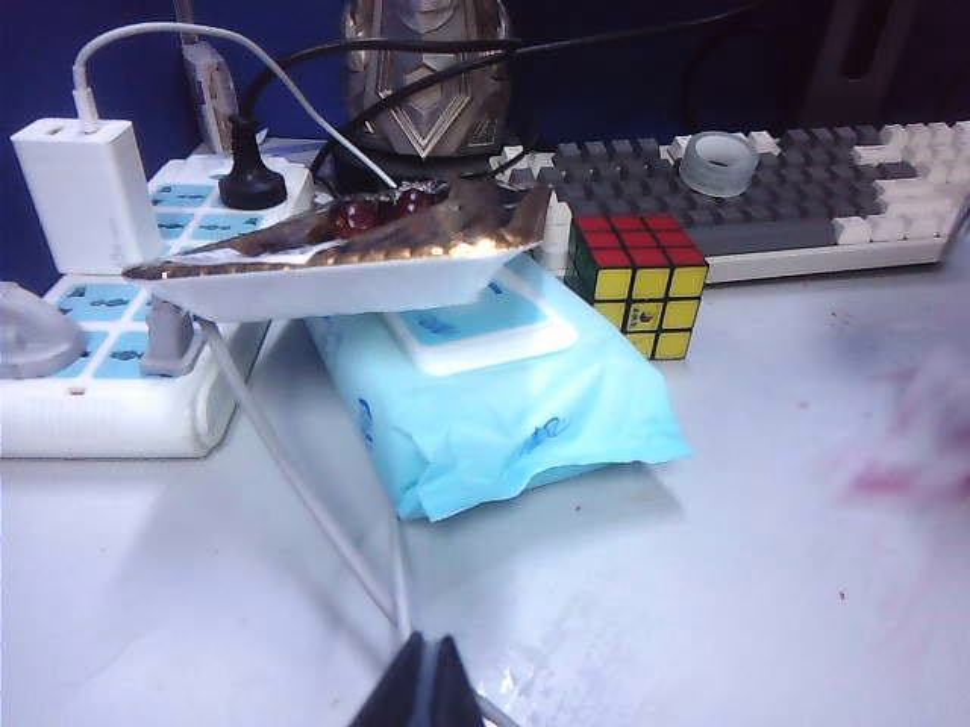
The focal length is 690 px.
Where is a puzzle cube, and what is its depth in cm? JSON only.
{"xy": [640, 282], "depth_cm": 32.9}
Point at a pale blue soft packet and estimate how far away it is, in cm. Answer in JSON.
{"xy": [516, 411], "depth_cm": 24.8}
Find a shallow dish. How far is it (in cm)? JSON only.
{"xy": [366, 258], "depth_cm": 20.9}
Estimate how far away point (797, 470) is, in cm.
29.4
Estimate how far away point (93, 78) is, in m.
0.408
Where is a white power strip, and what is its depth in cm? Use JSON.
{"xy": [91, 380], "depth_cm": 28.1}
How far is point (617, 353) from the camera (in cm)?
27.3
